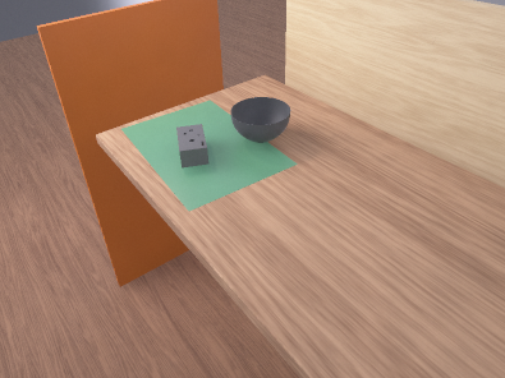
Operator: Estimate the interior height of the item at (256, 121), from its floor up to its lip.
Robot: About 7.1 centimetres
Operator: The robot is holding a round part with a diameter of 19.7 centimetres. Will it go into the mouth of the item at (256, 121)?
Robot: Nope
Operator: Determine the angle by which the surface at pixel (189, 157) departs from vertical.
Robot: About 0°
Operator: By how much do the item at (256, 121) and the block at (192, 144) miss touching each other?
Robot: About 7.1 centimetres
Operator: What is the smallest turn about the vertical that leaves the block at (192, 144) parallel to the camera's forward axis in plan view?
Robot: About 11°
